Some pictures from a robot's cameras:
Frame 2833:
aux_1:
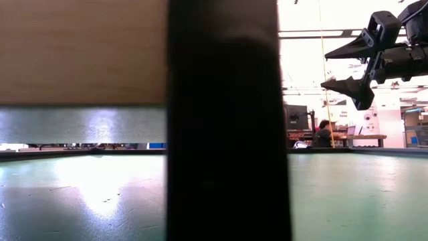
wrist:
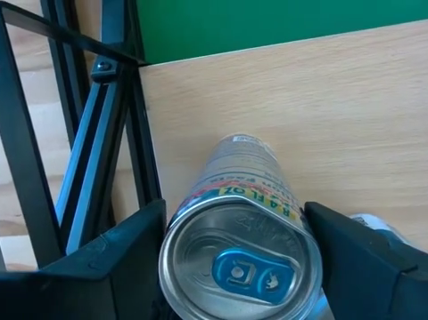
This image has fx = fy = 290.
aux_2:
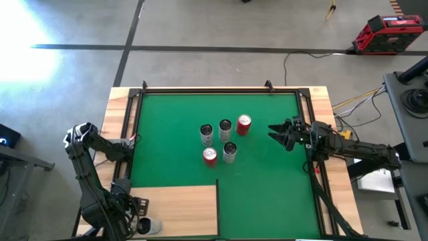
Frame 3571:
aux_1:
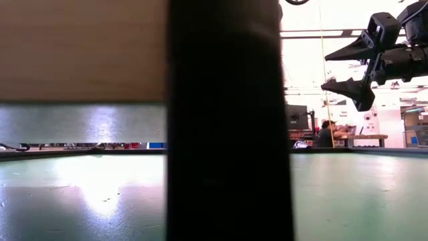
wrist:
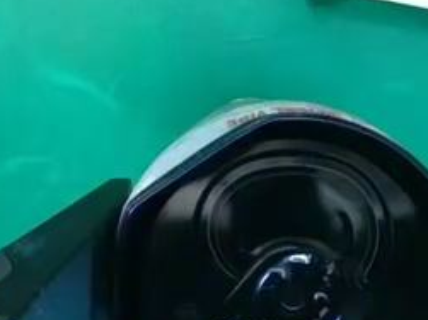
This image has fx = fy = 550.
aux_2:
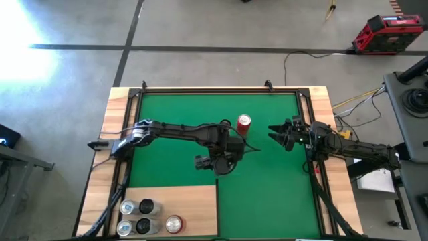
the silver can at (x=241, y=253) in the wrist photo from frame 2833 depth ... 0.085 m.
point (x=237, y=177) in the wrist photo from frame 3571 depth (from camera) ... 0.088 m.
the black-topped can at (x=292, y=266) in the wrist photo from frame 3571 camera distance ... 0.086 m.
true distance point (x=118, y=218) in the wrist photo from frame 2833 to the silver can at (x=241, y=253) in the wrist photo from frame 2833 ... 0.229 m.
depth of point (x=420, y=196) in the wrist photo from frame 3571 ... 0.087 m.
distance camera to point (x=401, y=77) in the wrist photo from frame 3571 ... 0.228 m.
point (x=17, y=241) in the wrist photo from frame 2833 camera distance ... 0.309 m.
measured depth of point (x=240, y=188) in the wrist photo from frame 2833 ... 0.090 m.
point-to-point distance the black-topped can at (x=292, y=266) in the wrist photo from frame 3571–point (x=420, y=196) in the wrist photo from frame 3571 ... 0.023 m.
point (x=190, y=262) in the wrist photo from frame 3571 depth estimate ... 0.089 m.
